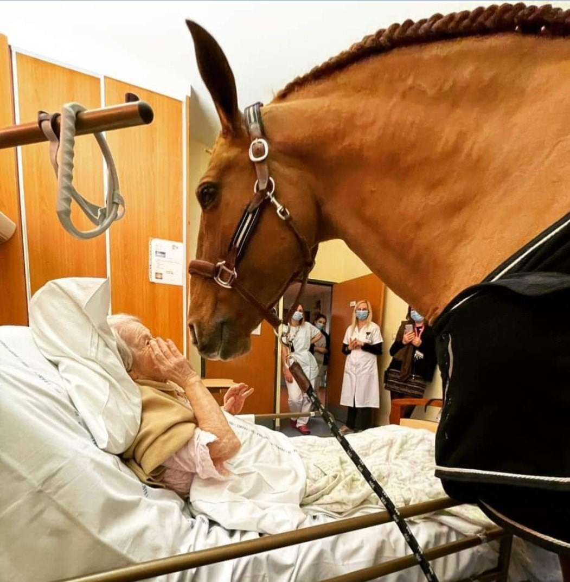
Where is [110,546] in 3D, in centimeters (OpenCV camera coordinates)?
(-27, 40, 57)

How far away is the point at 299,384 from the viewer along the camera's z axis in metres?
0.71

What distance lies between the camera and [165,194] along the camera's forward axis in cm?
214

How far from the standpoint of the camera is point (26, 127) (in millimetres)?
449

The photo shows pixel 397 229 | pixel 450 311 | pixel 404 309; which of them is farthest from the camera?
pixel 404 309

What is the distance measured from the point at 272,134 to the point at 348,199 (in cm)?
16

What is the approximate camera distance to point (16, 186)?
5.71 feet

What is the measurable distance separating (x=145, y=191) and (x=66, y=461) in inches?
70.6

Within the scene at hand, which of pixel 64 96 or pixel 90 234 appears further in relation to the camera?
pixel 64 96

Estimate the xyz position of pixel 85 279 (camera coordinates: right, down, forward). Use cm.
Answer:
(-48, -3, 87)

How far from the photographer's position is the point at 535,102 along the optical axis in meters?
0.41

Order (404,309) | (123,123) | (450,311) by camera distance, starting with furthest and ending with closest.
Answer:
(404,309) > (123,123) > (450,311)

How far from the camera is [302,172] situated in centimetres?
58

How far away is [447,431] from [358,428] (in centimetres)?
314

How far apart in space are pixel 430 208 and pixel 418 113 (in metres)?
0.13

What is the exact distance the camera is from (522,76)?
1.41 ft

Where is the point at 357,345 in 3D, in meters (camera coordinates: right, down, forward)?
(0.66, 0.50, 3.29)

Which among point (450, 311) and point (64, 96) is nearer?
point (450, 311)

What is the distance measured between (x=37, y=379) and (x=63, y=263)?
1.39m

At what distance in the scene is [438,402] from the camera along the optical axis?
2.21 meters

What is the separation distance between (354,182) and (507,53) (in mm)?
233

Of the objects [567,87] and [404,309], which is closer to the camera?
[567,87]

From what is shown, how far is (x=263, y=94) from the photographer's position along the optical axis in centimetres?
238
